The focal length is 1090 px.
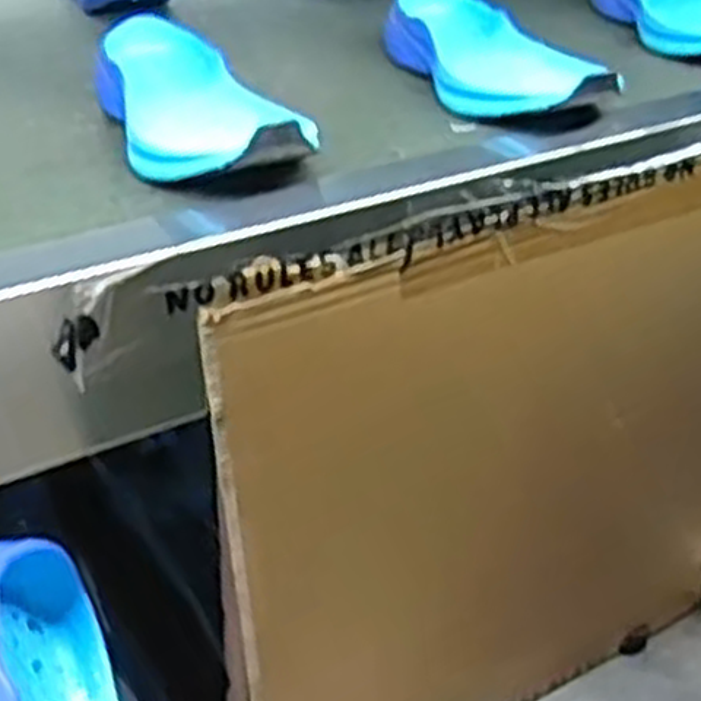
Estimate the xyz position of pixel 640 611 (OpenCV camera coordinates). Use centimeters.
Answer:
(22.9, 20.6, 85.9)

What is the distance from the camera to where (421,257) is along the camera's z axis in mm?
576

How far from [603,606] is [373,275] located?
1.314 feet

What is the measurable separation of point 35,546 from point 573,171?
1.196 feet

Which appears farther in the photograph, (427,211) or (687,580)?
(687,580)

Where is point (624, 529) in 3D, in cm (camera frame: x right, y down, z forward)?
(20.5, 13.4, 81.2)

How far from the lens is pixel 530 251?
61.7cm

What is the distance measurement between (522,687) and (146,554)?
1.234 ft

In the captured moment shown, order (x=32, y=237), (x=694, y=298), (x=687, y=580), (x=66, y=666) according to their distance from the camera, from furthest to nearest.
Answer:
(x=687, y=580) → (x=694, y=298) → (x=32, y=237) → (x=66, y=666)

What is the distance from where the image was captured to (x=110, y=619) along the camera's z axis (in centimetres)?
93.1

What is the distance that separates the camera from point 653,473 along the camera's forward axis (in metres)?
0.80

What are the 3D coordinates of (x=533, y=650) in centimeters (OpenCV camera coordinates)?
(13.6, 22.3, 80.8)

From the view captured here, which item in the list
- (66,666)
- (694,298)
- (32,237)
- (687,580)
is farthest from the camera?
(687,580)

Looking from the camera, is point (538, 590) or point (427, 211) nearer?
point (427, 211)

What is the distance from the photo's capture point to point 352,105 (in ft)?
2.28

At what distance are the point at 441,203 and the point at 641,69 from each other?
1.036 ft

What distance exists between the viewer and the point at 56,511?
107.4 centimetres

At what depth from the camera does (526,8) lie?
964mm

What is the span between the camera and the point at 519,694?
2.658ft

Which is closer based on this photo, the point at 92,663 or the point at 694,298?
the point at 92,663

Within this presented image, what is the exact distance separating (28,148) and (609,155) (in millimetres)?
339

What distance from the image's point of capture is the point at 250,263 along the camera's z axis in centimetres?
52.6

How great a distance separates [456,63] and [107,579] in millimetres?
571
